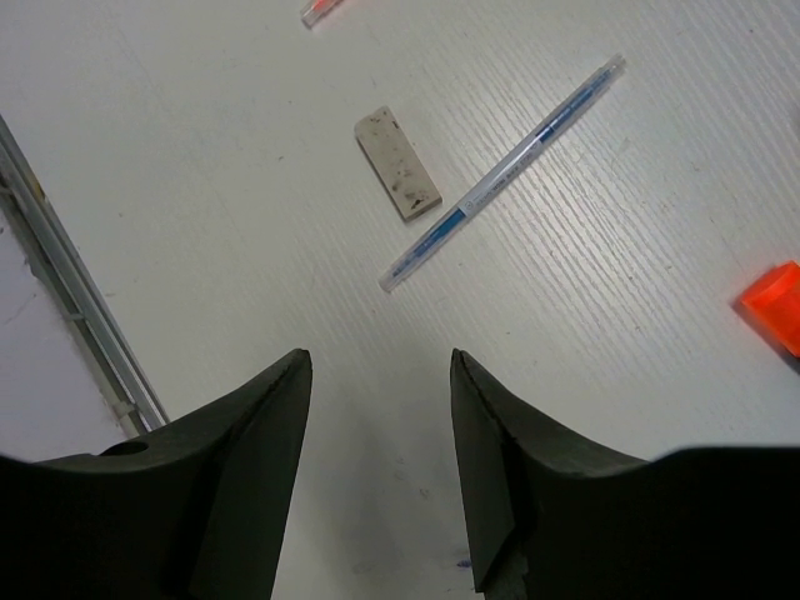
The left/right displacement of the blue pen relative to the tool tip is 2.1 inches right.
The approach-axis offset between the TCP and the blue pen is 4.6 inches.
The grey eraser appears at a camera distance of 9.3 inches.
